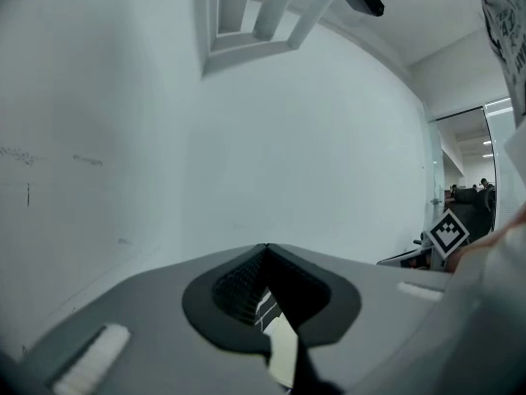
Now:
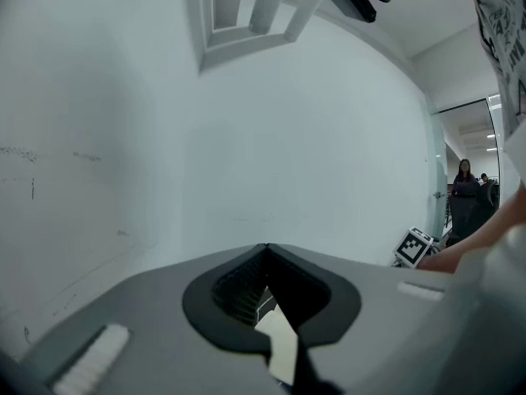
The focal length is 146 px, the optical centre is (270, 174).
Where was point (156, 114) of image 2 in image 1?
[159, 117]
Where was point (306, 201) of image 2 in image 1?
[307, 208]
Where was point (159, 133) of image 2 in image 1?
[162, 137]
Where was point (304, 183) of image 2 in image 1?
[305, 190]
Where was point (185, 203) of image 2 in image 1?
[185, 209]
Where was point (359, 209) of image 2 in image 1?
[358, 216]
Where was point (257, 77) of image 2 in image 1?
[260, 83]
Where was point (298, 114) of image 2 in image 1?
[300, 121]
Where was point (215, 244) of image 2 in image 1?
[215, 251]
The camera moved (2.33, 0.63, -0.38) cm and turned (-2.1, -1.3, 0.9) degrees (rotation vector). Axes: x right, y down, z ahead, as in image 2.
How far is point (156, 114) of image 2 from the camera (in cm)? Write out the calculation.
Same point in image 1: (159, 117)
Lens distortion: too large to triangulate
Depth ≈ 31.9 cm
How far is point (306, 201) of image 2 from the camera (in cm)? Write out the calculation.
Same point in image 1: (307, 208)
Lens distortion: small
Corrected for the turn = (307, 208) rotated by (2.1, 1.3, -0.9) degrees = (311, 202)
Parallax in x = 311 − 306 = 5 px, too small to triangulate
Depth ≈ 75.3 cm
